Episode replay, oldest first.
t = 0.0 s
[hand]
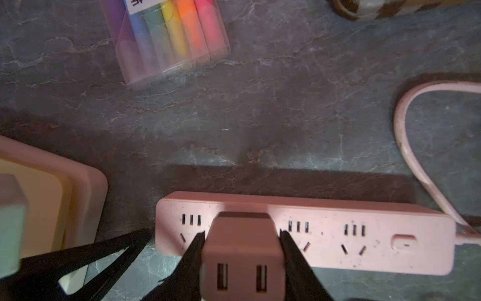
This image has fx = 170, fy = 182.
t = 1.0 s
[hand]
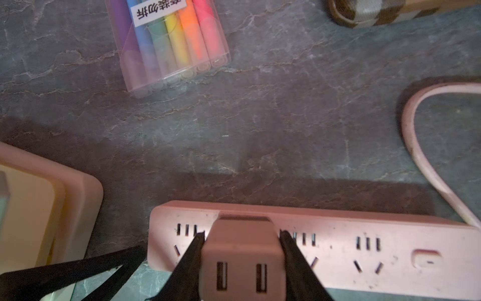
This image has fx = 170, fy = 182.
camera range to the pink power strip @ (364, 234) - 5 inches
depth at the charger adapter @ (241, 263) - 3 inches
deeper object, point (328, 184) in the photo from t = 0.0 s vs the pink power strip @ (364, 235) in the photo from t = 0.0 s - point (328, 184) in the photo from t = 0.0 s
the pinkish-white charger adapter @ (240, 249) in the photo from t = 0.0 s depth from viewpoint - 3 inches
